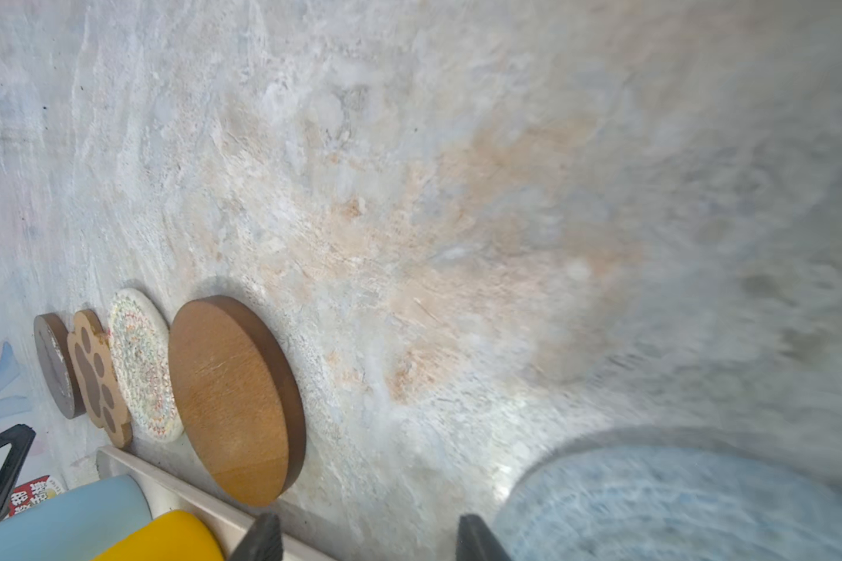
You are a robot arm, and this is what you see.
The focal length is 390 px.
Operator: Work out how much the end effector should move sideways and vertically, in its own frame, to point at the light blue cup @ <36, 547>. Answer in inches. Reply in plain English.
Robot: To line the gripper up with the light blue cup @ <36, 547> in its own frame, it should move 9.4 in to the left and 7.3 in down.
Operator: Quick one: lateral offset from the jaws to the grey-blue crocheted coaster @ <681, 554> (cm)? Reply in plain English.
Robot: Measured sideways from the fingers, the position of the grey-blue crocheted coaster @ <681, 554> is 7.8 cm to the right.
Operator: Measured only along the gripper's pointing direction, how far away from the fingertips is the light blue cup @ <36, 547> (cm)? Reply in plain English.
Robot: Measured along the approach axis, the fingertips are short of the light blue cup @ <36, 547> by 12.5 cm.
